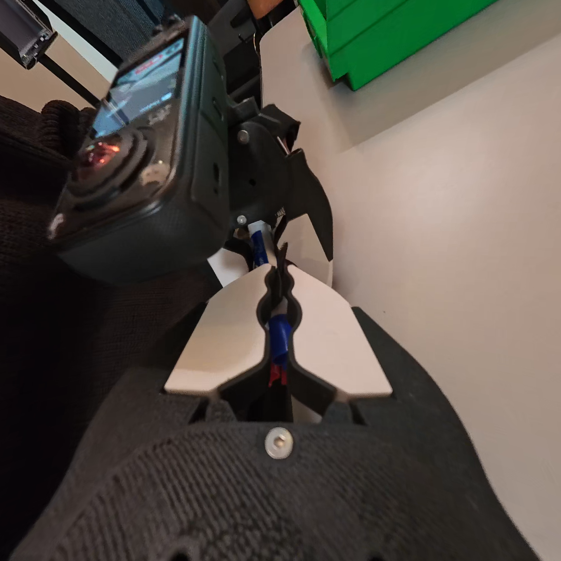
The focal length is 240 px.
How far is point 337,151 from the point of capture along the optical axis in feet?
0.86

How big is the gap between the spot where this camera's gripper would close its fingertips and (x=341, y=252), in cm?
9.3

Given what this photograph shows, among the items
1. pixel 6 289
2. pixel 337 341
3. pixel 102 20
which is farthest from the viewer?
pixel 102 20

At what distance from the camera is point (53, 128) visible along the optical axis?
0.766ft

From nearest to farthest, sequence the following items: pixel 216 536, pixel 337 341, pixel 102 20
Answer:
1. pixel 216 536
2. pixel 337 341
3. pixel 102 20

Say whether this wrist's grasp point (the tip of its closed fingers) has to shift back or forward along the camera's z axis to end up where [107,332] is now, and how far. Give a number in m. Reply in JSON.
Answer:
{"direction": "forward", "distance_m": 0.064}

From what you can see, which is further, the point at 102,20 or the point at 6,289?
the point at 102,20

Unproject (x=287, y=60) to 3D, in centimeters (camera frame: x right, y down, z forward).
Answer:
(1.1, -35.6, 38.0)

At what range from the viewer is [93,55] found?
2624 mm

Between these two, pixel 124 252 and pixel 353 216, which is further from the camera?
pixel 353 216

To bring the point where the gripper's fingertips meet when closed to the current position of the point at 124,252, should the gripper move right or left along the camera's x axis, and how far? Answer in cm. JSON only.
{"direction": "left", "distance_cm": 4.0}

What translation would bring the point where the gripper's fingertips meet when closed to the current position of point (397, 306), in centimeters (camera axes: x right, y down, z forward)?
(8.9, 2.6, 3.3)

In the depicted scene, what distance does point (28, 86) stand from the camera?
202.4 cm

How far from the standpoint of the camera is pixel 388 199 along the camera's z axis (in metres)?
0.21

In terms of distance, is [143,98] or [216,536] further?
[143,98]

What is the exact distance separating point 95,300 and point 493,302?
0.32 meters

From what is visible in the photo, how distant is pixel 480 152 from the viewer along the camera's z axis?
0.19 m

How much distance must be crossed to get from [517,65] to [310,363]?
0.30 meters

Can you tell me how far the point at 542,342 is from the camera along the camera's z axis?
0.14 meters

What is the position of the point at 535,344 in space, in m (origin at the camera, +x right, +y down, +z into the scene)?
(0.148, 0.037, 0.137)

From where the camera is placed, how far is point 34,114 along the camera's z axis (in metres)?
0.24

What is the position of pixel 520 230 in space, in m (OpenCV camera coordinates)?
(0.161, -0.033, 0.158)

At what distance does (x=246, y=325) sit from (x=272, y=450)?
4.2cm

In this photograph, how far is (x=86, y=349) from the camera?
19.9 cm

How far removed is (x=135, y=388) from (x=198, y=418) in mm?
20

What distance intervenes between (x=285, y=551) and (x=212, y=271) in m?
0.15

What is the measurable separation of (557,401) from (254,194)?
19.7 cm
